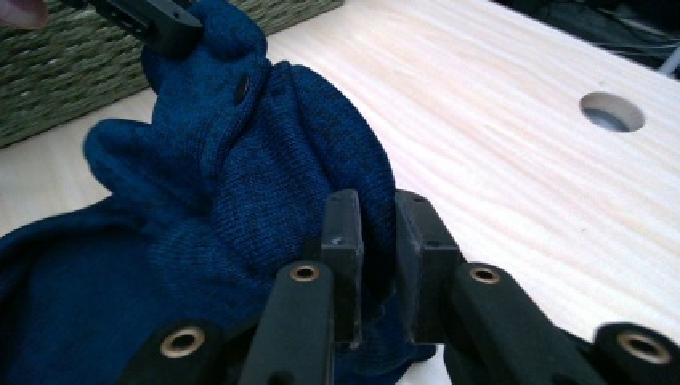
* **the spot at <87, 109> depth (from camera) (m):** 0.30
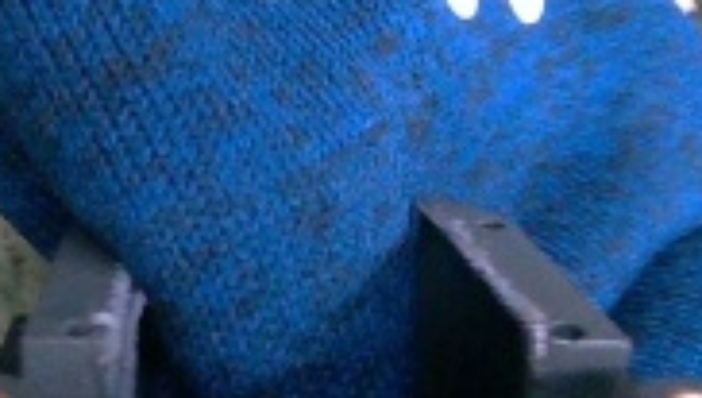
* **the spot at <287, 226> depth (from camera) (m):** 0.09
